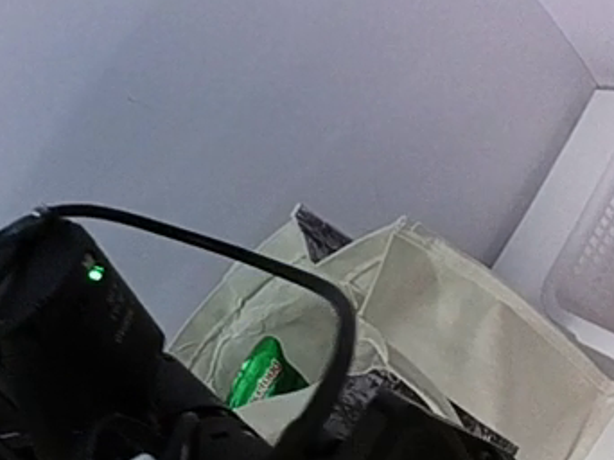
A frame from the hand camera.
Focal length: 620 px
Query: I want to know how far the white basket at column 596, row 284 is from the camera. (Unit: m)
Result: 0.52 meters.
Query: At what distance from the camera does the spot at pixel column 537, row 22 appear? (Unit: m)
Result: 0.71 meters.
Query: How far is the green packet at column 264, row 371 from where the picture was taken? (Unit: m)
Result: 0.48 meters.
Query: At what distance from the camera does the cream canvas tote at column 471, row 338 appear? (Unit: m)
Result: 0.44 meters.
